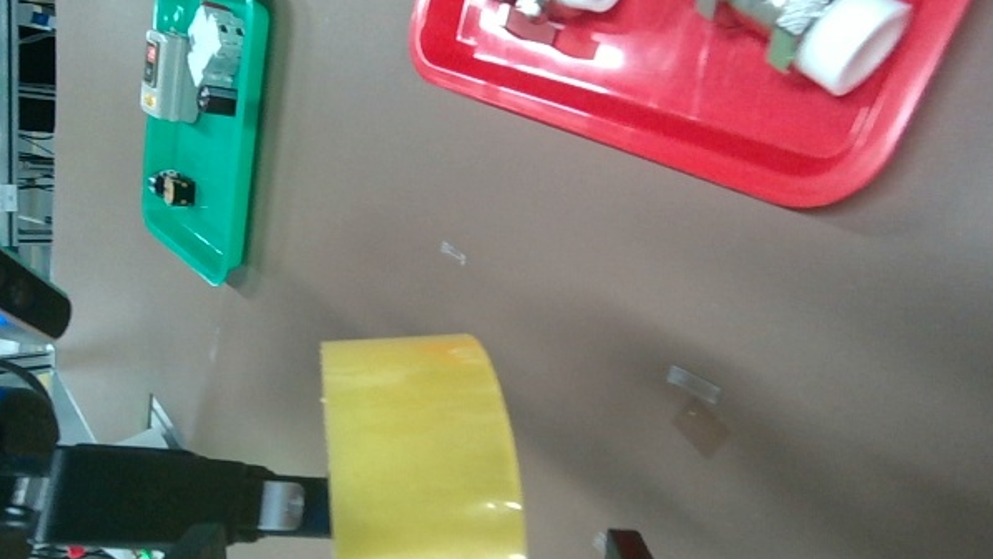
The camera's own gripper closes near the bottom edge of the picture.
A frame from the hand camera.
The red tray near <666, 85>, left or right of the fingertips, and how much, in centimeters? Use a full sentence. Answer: The left-right offset of the red tray near <666, 85> with respect to the end effector is 12.7 centimeters right.
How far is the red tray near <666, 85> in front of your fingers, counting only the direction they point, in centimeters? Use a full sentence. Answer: Moving straight along its axis, the tool tip reaches the level of the red tray near <666, 85> after 21.8 centimeters.
